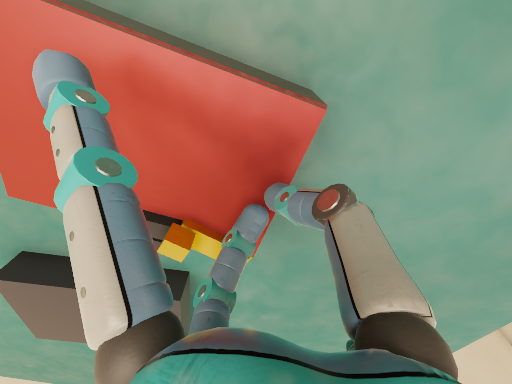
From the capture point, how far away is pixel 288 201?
0.095m

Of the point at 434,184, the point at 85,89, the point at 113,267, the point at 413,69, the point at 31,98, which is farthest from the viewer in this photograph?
the point at 434,184

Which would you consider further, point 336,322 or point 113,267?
point 336,322

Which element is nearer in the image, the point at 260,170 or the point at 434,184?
the point at 260,170

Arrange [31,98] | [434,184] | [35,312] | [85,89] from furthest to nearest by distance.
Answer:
[35,312] → [434,184] → [31,98] → [85,89]

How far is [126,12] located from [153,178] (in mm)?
96

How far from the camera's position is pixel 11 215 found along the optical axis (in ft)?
0.710

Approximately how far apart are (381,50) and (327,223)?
12.8 cm

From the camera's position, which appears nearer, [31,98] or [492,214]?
[31,98]

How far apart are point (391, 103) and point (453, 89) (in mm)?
38

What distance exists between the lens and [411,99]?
15.0 centimetres

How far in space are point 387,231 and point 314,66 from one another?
0.163 metres

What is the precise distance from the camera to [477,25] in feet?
0.418

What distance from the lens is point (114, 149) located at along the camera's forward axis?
6.3cm

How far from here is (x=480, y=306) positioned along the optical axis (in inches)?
10.87

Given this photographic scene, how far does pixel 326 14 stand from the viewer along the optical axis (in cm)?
12.7

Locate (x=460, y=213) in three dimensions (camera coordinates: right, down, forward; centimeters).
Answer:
(18.1, 1.9, 20.0)

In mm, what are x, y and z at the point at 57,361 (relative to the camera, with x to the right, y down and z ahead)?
(-356, 304, 405)

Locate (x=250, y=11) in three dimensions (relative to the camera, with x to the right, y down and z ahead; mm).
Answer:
(-3, -102, 127)

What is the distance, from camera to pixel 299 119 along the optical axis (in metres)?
0.107

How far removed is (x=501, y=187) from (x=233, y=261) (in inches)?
8.94

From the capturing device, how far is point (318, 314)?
0.296 m

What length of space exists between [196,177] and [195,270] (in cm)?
16.4
